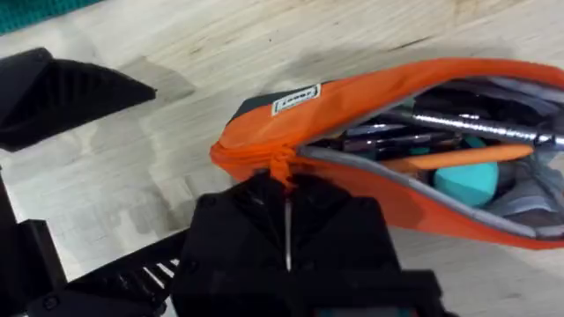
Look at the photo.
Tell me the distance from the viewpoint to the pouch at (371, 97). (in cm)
19.4 cm, roughly.

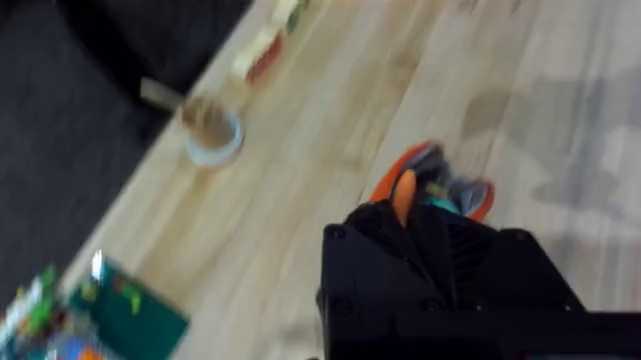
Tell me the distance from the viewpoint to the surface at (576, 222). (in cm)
43.2 cm, roughly.

